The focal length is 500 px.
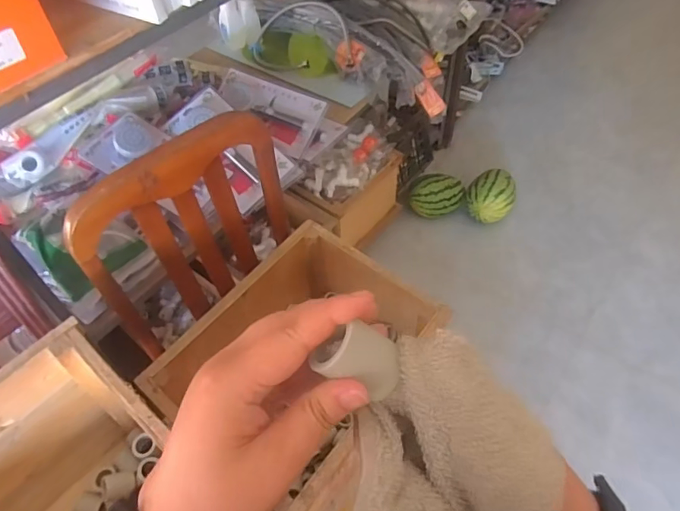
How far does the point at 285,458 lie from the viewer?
0.226m

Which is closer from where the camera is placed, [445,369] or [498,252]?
[445,369]

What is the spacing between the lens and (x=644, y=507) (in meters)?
1.287

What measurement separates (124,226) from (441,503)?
0.849 meters

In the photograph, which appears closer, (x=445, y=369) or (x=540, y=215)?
(x=445, y=369)

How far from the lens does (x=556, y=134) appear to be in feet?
7.512

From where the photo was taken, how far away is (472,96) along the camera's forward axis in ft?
6.621

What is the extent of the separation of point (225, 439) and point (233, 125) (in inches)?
22.34

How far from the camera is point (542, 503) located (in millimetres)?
232

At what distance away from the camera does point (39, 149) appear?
1099 millimetres

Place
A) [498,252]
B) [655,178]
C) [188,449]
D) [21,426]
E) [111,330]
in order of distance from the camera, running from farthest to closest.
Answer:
[655,178], [498,252], [111,330], [21,426], [188,449]

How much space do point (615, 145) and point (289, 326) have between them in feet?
7.672

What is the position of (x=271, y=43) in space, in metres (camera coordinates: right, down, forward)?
(-0.237, -0.731, 1.665)

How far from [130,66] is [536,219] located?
141.5 cm

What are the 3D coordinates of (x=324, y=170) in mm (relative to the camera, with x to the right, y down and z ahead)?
(-47, -254, 1460)

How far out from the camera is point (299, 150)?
120.9cm

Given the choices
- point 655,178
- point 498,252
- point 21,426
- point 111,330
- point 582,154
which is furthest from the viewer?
point 582,154

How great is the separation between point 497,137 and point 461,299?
931mm

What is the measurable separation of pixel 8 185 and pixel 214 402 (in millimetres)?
1148

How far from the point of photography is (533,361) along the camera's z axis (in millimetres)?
1513

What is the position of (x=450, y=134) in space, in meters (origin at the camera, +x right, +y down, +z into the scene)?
(0.468, -0.516, 2.109)

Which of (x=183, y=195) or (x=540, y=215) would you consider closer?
(x=183, y=195)

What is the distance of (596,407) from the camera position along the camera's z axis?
142.3 centimetres
